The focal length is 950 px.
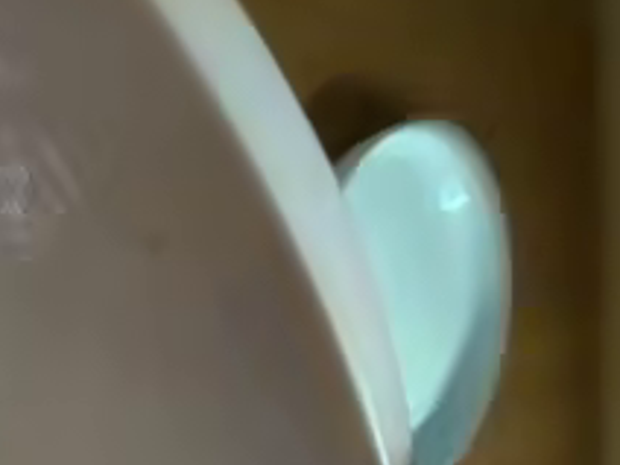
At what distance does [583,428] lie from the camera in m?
0.70

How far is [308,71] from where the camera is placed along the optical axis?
1.558 feet

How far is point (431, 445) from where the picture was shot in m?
0.53

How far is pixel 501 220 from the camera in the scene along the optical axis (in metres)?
0.60

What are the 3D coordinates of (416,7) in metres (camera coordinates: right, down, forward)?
(0.065, -0.134, 0.556)

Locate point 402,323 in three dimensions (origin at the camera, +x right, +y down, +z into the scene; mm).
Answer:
(51, 49, 519)

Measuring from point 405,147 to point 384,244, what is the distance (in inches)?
2.09

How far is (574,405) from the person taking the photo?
696mm

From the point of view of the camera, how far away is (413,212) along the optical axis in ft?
1.73

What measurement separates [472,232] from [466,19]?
14.3 centimetres

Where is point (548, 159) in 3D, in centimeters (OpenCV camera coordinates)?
(17.7, -5.4, 68.7)

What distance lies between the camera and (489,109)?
62.2cm

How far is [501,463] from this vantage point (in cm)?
60.5

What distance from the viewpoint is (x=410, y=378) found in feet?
1.72
